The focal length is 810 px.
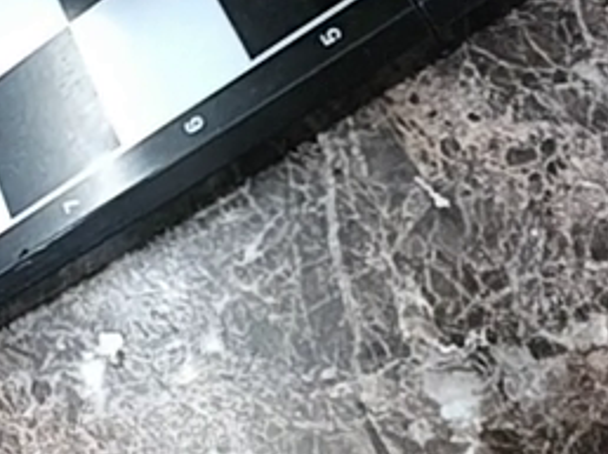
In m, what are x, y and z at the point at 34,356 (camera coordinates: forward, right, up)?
(0.182, -0.063, -0.032)

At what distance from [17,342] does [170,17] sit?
8.6 cm

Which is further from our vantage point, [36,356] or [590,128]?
[36,356]

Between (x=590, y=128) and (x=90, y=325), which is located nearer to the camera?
(x=590, y=128)

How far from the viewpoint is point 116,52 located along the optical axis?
0.529 ft

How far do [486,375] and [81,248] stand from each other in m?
0.085

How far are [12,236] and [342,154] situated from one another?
0.072 m

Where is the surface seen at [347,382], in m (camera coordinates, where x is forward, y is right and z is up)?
(0.159, 0.009, -0.031)

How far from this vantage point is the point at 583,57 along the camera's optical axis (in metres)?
0.149

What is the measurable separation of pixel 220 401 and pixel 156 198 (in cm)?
4.5

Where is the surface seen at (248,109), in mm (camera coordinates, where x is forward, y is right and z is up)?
(152, -10, 22)

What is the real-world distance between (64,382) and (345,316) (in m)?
0.068

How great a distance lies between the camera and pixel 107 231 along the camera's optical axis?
0.161 metres

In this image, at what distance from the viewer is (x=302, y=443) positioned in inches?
6.35

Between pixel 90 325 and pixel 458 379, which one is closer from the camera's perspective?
pixel 458 379

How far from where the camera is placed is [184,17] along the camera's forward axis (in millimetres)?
157

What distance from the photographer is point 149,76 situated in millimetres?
159

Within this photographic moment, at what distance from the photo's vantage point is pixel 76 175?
0.534 ft

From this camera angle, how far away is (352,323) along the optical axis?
16.0 centimetres

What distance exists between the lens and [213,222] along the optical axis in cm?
17.0

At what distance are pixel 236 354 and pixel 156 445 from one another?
0.093 ft
